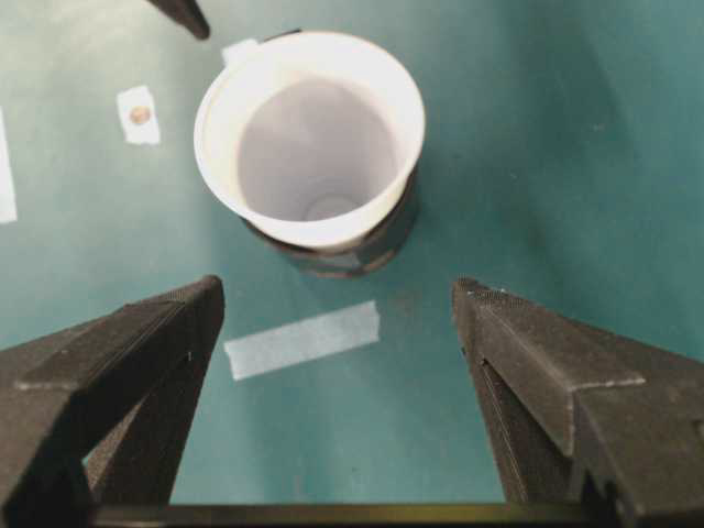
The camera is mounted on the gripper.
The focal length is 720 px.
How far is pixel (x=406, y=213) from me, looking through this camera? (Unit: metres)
roughly 0.278 m
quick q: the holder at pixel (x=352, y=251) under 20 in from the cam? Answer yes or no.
yes
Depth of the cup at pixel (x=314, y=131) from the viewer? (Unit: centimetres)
roughly 28.9 cm
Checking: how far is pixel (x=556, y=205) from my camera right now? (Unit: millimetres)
roughly 314 mm
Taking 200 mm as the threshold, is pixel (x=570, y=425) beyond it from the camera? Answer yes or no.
no
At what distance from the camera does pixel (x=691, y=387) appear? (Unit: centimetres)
roughly 8.8 cm
